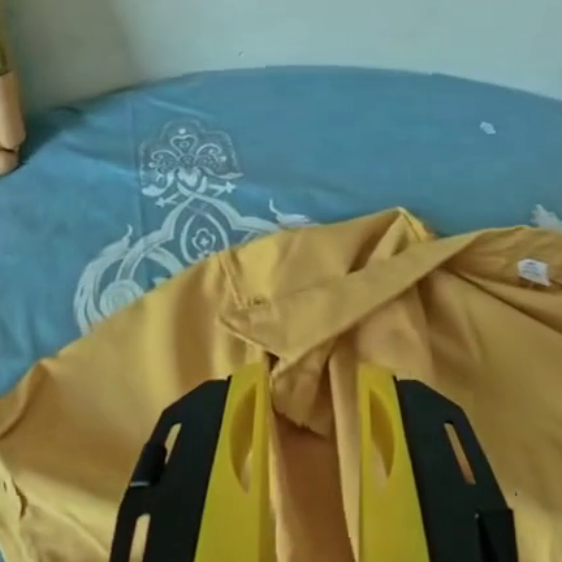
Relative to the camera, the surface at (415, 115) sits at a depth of 46.4 centimeters.
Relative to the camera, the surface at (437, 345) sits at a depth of 26.8 centimeters.
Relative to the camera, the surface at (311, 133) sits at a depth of 43.3 centimeters.
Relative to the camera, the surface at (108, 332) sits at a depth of 30.2 centimeters.
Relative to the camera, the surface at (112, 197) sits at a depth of 38.3 centimeters.
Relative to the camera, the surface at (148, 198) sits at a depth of 38.0 centimeters.
